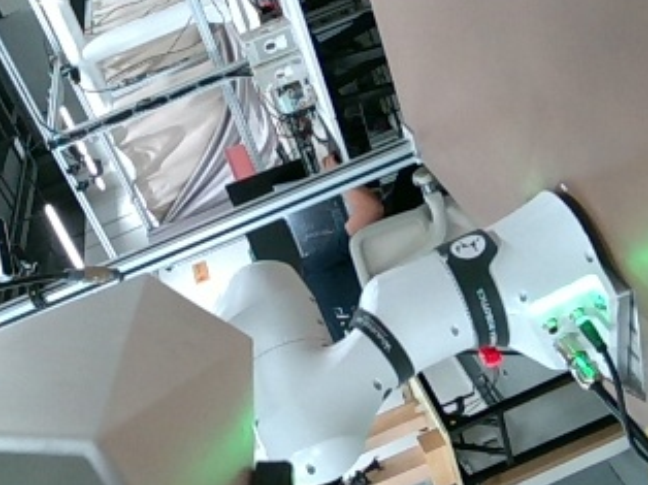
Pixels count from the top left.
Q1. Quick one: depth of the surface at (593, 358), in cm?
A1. 90.4

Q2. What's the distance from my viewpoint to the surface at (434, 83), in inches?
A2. 51.3

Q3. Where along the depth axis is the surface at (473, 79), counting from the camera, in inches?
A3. 42.9

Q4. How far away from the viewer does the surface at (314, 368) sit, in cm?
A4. 85.6

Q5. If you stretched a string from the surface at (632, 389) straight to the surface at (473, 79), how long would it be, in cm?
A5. 44.6

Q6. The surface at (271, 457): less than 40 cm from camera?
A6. no

